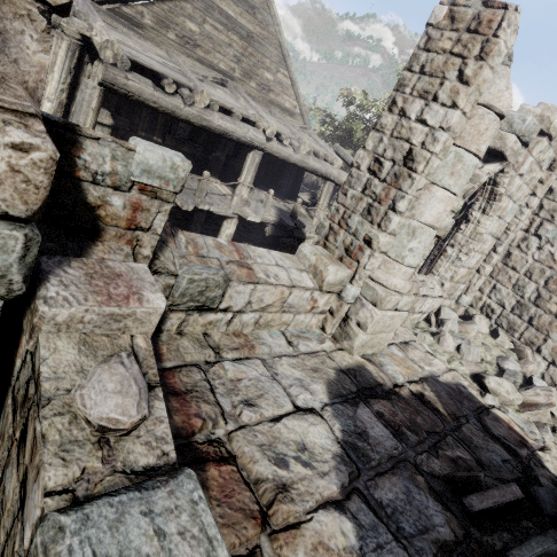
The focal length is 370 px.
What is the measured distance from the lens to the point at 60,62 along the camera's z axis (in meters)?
8.56

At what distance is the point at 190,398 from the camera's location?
151 inches

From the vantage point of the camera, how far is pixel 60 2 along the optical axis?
2152mm

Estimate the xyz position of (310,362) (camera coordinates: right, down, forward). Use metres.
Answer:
(0.47, 1.21, 5.35)

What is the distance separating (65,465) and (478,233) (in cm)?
877

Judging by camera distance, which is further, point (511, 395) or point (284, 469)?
point (511, 395)

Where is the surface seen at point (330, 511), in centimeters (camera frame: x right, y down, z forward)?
(48, 208, 336)

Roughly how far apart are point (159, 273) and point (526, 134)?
23.7 ft

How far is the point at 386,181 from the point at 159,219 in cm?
370

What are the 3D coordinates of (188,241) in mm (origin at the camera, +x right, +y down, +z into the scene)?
(-1109, -479, 4677)

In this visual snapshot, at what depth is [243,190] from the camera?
1112 centimetres

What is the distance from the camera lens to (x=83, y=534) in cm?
180

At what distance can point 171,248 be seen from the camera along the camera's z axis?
170 inches

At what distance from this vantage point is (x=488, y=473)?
477 cm

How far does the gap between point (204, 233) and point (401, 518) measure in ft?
39.2

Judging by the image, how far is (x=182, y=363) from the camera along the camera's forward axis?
13.8ft

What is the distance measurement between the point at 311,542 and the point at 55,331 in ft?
8.25

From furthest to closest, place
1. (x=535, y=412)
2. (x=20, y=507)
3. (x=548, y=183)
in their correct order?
1. (x=548, y=183)
2. (x=535, y=412)
3. (x=20, y=507)

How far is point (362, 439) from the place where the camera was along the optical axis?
14.4 feet

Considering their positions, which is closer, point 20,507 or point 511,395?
point 20,507

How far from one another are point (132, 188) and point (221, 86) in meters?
9.36

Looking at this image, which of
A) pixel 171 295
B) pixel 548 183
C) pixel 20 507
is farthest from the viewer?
pixel 548 183

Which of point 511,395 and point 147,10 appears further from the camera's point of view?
point 147,10
